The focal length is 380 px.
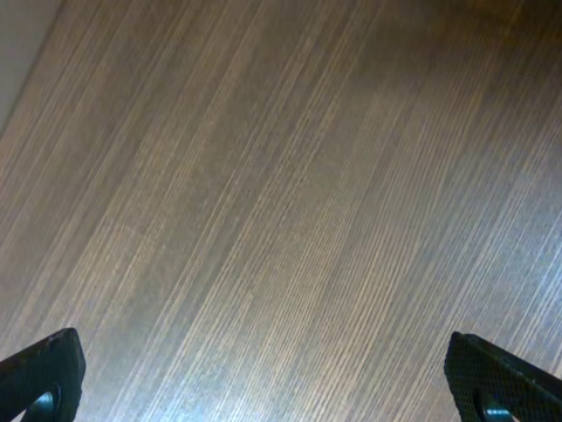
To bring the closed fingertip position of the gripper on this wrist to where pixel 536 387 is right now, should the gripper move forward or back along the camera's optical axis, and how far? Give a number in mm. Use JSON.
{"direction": "back", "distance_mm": 28}

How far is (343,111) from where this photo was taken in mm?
316

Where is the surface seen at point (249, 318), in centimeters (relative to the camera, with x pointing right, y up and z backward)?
(-2.5, -8.7, -30.7)

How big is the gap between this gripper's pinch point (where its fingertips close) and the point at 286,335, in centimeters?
21.7

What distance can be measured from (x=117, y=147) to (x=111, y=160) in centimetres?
1.3

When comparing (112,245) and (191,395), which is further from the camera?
(112,245)

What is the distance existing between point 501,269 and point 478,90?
0.140m

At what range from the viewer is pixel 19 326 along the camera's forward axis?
33.5 cm

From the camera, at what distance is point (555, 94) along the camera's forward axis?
294mm

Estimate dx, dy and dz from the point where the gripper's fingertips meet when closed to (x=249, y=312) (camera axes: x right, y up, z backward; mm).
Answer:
(-23, -47, -213)

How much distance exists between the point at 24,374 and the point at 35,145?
0.349 metres

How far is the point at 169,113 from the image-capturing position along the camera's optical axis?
338 mm

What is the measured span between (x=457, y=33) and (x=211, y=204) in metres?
0.246

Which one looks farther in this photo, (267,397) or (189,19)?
(189,19)

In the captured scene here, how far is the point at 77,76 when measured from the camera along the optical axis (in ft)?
1.163

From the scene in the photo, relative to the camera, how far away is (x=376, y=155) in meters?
0.308

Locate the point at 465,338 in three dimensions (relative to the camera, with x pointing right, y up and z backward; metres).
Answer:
(0.043, -0.030, -0.089)

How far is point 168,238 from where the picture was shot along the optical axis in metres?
0.325

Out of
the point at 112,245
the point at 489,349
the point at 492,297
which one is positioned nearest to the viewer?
the point at 489,349

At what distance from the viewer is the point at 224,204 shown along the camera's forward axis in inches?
12.65

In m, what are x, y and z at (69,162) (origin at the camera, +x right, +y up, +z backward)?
(-0.196, 0.045, -0.346)

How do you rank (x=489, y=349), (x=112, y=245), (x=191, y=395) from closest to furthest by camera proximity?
1. (x=489, y=349)
2. (x=191, y=395)
3. (x=112, y=245)

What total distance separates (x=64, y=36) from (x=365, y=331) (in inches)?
15.18

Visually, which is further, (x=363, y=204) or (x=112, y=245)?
(x=112, y=245)

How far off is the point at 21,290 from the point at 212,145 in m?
0.219

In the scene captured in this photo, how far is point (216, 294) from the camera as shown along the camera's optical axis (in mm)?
313

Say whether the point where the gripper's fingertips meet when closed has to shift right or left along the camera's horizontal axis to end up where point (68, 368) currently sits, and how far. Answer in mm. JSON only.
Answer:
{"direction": "left", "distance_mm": 47}
